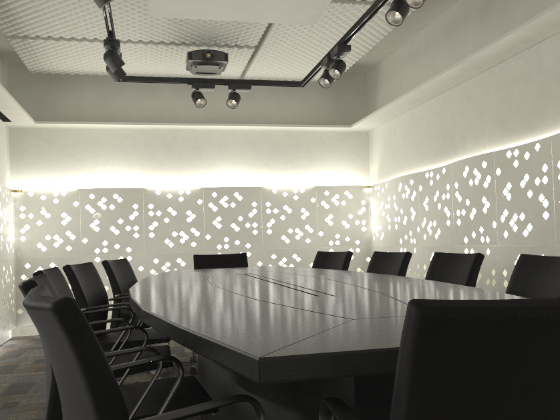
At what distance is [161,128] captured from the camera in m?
6.05

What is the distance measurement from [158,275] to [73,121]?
281 cm

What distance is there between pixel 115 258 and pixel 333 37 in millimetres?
2946

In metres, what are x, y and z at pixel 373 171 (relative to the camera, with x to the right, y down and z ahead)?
(1.02, -0.41, 6.46)

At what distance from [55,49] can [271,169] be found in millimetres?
2419

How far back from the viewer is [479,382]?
747mm

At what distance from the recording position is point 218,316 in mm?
1426

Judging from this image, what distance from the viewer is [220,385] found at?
2.05 m

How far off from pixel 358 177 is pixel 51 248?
3.25 meters

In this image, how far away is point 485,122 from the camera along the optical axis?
14.2 feet

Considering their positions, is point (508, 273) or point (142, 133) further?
point (142, 133)

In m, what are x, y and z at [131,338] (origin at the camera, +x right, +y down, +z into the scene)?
(-0.72, 0.63, 2.89)

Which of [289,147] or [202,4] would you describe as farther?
[289,147]

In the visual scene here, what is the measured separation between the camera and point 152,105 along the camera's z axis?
611cm

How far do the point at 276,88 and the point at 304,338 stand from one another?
218 inches

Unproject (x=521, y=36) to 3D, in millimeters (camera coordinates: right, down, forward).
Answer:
(1452, -1044, 3578)

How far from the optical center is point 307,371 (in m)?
0.91

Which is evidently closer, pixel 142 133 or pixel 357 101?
pixel 142 133

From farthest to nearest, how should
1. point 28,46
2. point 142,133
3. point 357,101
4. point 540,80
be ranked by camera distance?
point 357,101
point 142,133
point 28,46
point 540,80

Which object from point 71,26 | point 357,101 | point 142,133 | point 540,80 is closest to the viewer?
point 540,80

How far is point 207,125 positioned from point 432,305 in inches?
214

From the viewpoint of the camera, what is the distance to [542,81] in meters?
3.69

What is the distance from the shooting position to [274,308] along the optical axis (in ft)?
5.11
